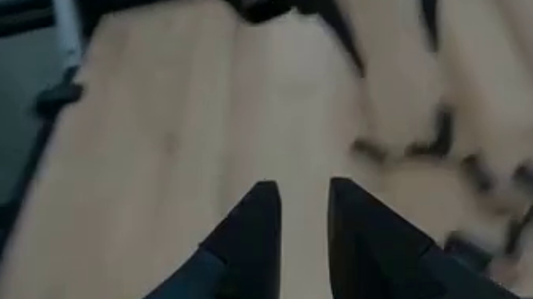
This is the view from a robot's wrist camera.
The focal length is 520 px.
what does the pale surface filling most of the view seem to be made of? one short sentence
It looks like light-coloured wood.
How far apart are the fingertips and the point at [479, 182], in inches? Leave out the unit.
12.4
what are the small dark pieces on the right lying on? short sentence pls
They're on a flat, pale tan tabletop or board.
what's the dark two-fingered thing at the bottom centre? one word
Gripper
